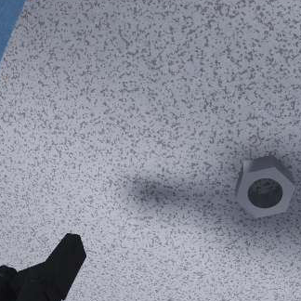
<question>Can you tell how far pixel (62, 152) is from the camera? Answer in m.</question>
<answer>It's about 0.185 m away.</answer>
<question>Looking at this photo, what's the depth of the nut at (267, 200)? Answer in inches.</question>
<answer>The camera is 6.3 in from the nut at (267, 200).</answer>
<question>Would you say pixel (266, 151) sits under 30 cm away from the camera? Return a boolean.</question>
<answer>true</answer>
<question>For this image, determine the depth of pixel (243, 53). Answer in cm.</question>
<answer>I'd say 14.0 cm.</answer>
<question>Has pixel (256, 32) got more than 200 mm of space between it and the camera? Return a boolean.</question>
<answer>false</answer>
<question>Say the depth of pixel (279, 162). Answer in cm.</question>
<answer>That's 15.4 cm.</answer>
